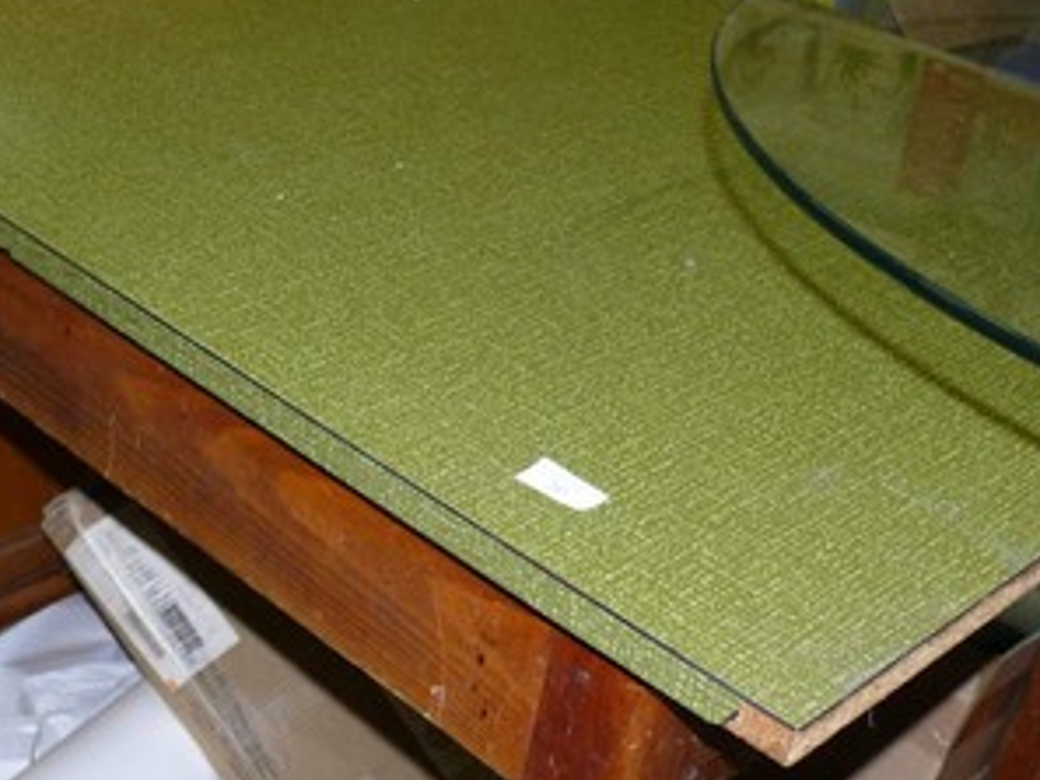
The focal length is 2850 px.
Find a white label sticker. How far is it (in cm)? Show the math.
Location: (159, 603)
Edge pixels: (92, 526), (208, 662)
Span in the image = sqrt((208 - 92)^2 + (662 - 526)^2) = 179 px
Physical span ≈ 15.2 cm
Distance = focal length * physical span / span in the image = 2850 * 15.2 / 179 = 242.0 cm
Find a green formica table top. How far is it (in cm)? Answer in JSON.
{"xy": [453, 250], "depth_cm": 190.2}
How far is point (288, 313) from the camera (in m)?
1.83
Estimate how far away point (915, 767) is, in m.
2.21
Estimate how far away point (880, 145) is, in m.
1.83
